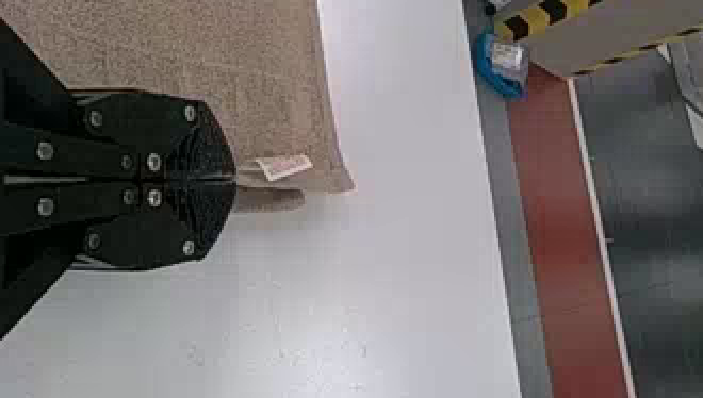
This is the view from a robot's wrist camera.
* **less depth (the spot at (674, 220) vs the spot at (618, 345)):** The spot at (618, 345)
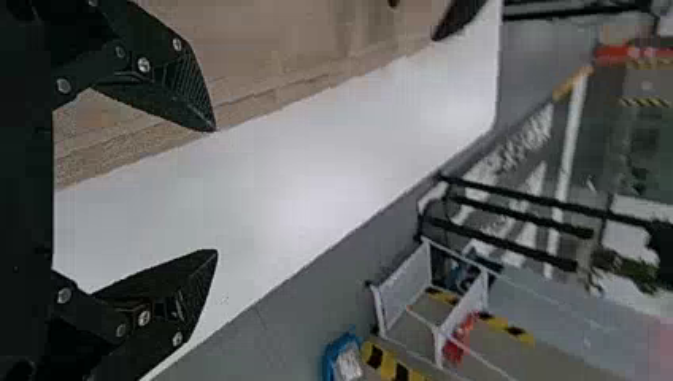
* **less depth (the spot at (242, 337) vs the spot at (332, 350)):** The spot at (242, 337)
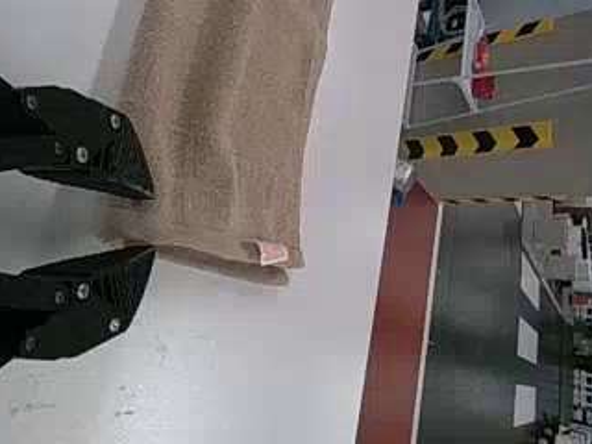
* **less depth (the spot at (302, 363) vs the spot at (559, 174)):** The spot at (302, 363)
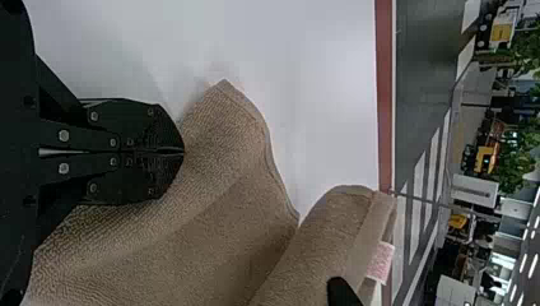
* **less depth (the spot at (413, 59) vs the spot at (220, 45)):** The spot at (220, 45)
